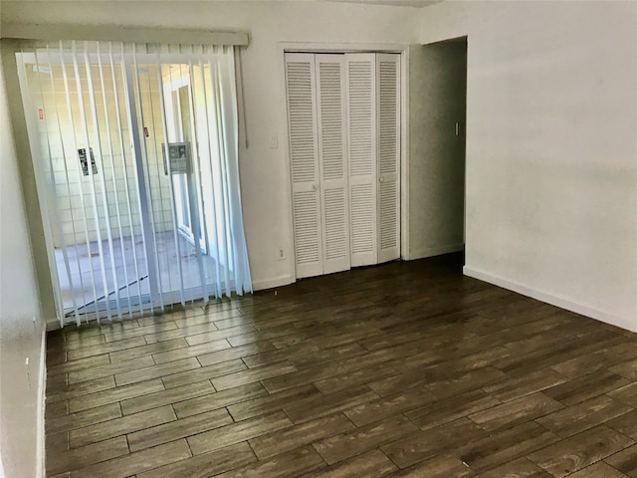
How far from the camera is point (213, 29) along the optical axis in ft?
14.4

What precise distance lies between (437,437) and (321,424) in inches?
22.8

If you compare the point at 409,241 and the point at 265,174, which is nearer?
the point at 265,174

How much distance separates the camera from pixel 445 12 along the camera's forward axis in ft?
16.3

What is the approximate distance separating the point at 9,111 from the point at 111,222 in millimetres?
1038

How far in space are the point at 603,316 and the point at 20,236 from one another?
4010 millimetres

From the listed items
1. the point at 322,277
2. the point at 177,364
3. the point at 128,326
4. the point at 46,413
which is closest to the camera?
the point at 46,413

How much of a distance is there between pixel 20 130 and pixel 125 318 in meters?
1.63

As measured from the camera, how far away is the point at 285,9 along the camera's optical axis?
4637mm

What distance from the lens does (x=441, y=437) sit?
259 centimetres

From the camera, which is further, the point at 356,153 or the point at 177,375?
the point at 356,153

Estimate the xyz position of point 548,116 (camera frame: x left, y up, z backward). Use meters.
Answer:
(-1.77, 0.94, -4.10)

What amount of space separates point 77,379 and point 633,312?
12.2 feet

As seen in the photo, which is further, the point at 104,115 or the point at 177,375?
the point at 104,115

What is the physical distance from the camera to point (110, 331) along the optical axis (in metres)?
4.14

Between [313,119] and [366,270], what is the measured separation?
1.60m

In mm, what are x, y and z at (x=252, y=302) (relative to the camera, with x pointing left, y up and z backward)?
(574, -548, -4637)

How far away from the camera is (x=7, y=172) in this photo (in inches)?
124

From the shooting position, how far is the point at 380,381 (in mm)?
3152

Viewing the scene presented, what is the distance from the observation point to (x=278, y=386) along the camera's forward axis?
3.16 metres

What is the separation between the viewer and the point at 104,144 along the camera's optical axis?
13.3 feet

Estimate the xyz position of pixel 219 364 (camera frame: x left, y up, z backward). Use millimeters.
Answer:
(644, -819, -3479)

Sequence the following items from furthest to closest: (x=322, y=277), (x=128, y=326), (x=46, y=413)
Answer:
(x=322, y=277) > (x=128, y=326) > (x=46, y=413)
